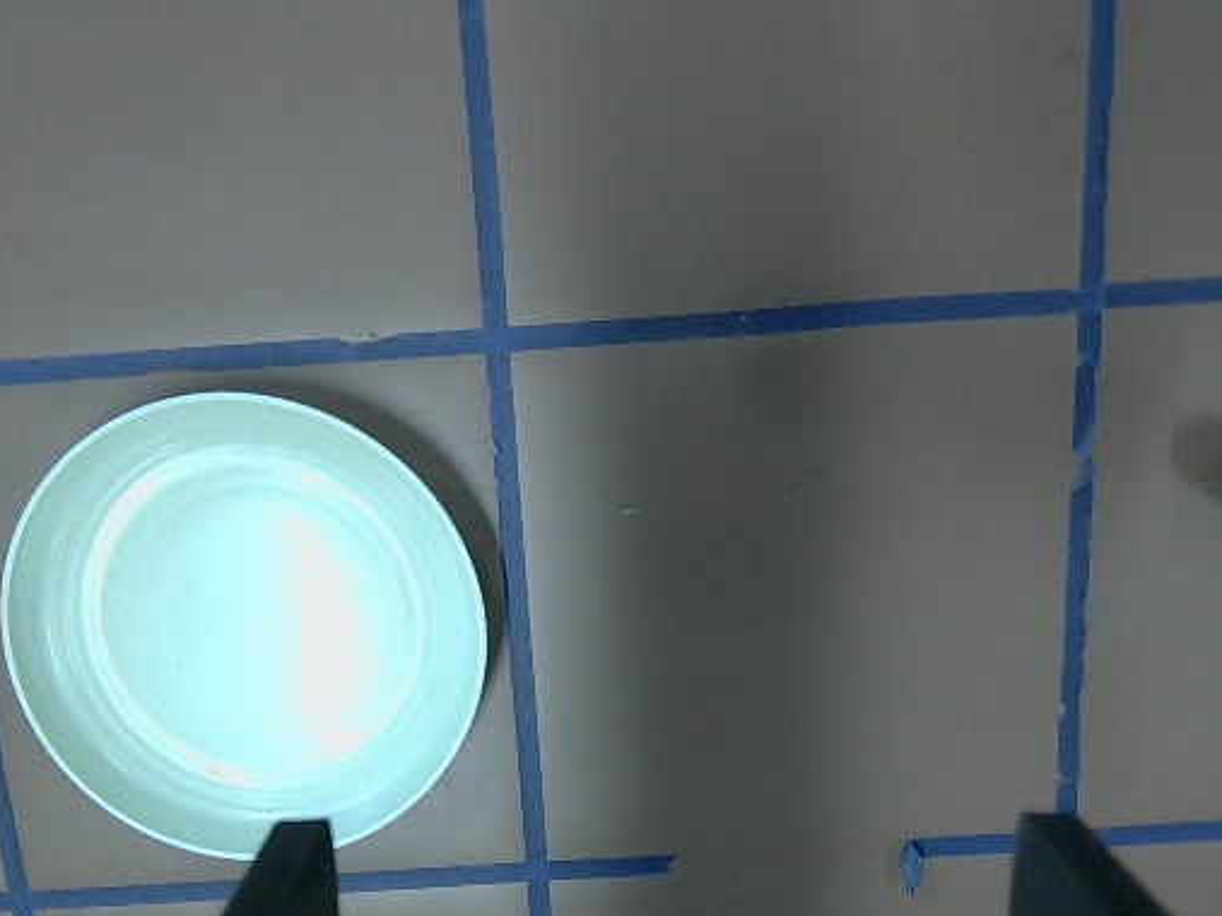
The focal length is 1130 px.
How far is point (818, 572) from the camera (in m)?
0.476
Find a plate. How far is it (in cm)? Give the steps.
Pixel: (242, 608)
Endpoints: (5, 657), (477, 588)
Span in the image = √((477 - 5)² + (657 - 588)²) = 477 px
Physical span ≈ 19.6 cm
Distance from the camera = focal length × physical span / span in the image = 1130 × 19.6 / 477 = 46.4 cm
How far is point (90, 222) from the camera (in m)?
0.439
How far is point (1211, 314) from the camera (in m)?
0.450
